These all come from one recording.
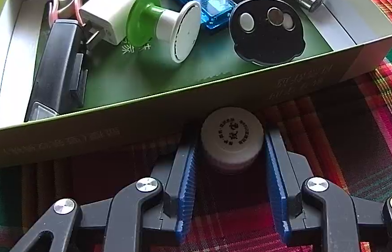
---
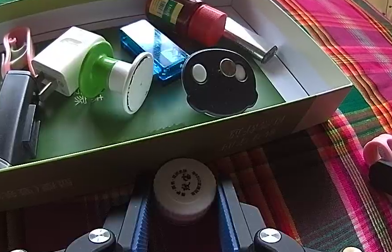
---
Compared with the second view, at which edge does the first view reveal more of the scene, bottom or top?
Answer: Bottom
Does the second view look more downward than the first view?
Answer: No
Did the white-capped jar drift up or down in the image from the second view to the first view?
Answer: Up
